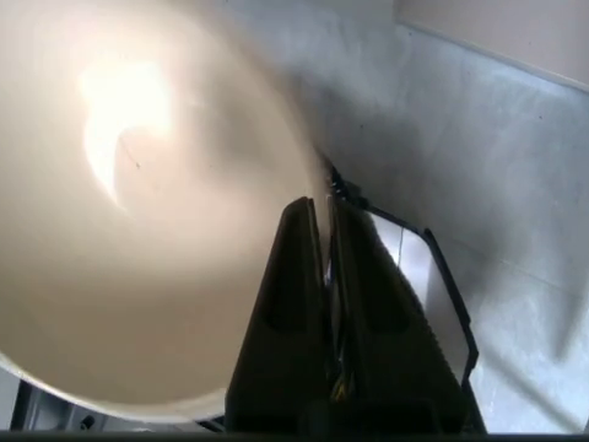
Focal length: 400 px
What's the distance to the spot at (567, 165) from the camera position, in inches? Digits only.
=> 21.5
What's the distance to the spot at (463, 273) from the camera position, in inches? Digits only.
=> 25.2
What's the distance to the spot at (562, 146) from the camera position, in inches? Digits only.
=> 21.3
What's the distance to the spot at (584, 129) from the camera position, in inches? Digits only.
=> 20.8
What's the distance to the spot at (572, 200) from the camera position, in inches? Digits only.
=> 22.1
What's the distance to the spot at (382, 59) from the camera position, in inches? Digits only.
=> 22.9
